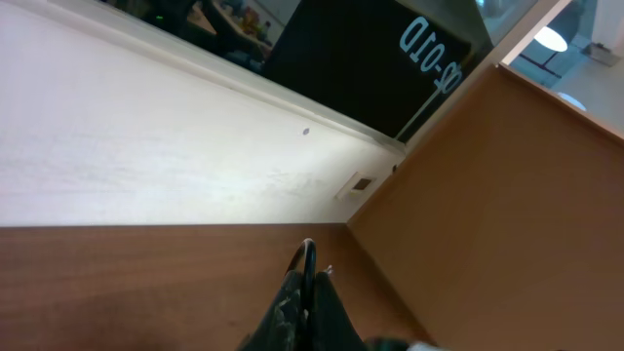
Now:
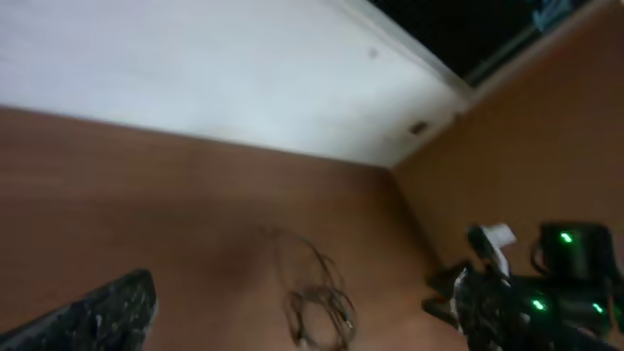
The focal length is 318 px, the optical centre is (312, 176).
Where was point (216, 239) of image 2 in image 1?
[177, 324]
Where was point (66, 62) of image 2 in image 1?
[21, 180]
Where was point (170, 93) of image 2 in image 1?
[123, 191]
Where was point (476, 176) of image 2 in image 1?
[422, 221]
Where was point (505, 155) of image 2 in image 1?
[442, 198]
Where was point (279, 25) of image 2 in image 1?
[218, 122]
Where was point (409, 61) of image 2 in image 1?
[339, 133]
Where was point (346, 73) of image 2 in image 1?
[285, 150]
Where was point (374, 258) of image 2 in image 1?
hidden
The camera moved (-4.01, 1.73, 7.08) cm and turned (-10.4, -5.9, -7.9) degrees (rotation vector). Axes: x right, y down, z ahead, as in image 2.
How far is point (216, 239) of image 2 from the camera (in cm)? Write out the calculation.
Match in image 1: (177, 324)
Lens distortion: small
Corrected for the turn = (177, 324) rotated by (10.4, 5.9, 7.9) degrees = (207, 239)
Parallax in x = 207 - 216 = -9 px, too small to triangulate
Depth: about 55.1 cm
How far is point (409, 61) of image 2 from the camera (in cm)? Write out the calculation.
Match in image 1: (339, 133)
Lens distortion: small
Corrected for the turn = (339, 133) rotated by (10.4, 5.9, 7.9) degrees = (384, 78)
Parallax in x = 384 - 409 = -25 px
Pixels from centre = 384 - 312 = 72 px
Depth = (focal length * move right - pixels from centre * move ahead) / parallax = (318 * (-4.01) - 72 * 7.08) / (-25) = (-1275.18 - 509.76) / (-25) = -1784.94 / (-25) = 71.4 cm
